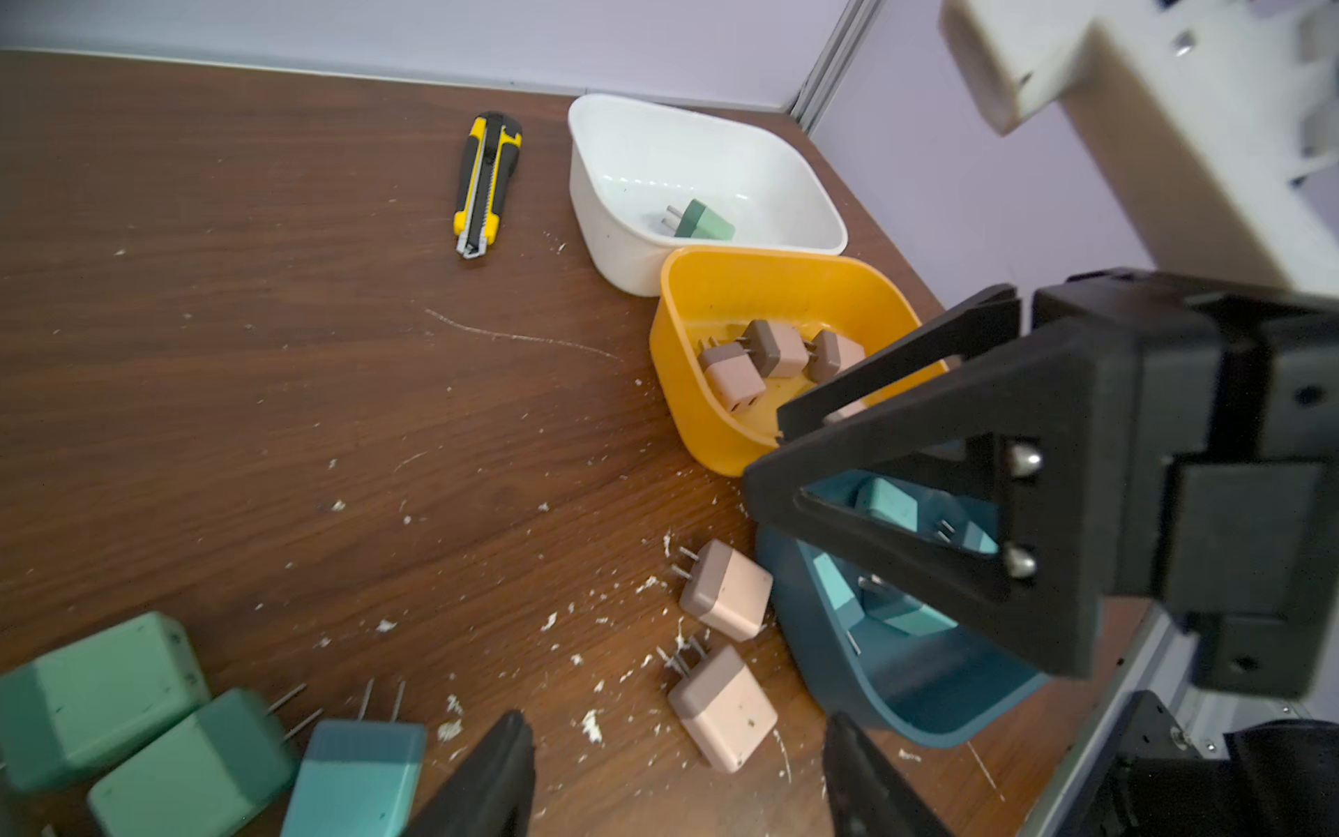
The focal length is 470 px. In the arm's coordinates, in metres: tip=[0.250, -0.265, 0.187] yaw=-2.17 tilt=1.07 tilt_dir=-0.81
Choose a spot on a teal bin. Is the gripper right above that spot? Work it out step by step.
Teal bin: pixel (927, 687)
Going straight down, the gripper lands at: (544, 754)
Offset right in the image: about 0.241 m
Offset up in the image: about 0.037 m
Image right, in the arm's axes = (cos(yaw), sin(yaw)) = (cos(-2.17), sin(-2.17)) = (-0.564, -0.826)
Image up, in the arm's axes = (-sin(yaw), cos(yaw)) = (0.826, -0.564)
Move = offset right * image right + offset up * image up = 0.241 * (-0.564, -0.826) + 0.037 * (0.826, -0.564) = (-0.105, -0.220) m
Goal = tip + move = (0.250, -0.265) + (-0.105, -0.220) = (0.145, -0.485) m
Length of the move = sqrt((-0.105)^2 + (-0.220)^2) = 0.244 m
Lined up (within 0.02 m)? 0.244 >= 0.02, so no
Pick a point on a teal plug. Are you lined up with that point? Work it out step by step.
Teal plug: pixel (356, 789)
Going straight down, the gripper lands at: (544, 754)
Offset right in the image: about -0.076 m
Offset up in the image: about -0.012 m
Image right, in the arm's axes = (cos(yaw), sin(yaw)) = (cos(-2.17), sin(-2.17)) = (-0.564, -0.826)
Image up, in the arm's axes = (-sin(yaw), cos(yaw)) = (0.826, -0.564)
Move = offset right * image right + offset up * image up = -0.076 * (-0.564, -0.826) + (-0.012) * (0.826, -0.564) = (0.033, 0.070) m
Goal = tip + move = (0.250, -0.265) + (0.033, 0.070) = (0.283, -0.195) m
Length of the move = sqrt(0.033^2 + 0.070^2) = 0.077 m
Lined up (within 0.02 m)? 0.077 >= 0.02, so no
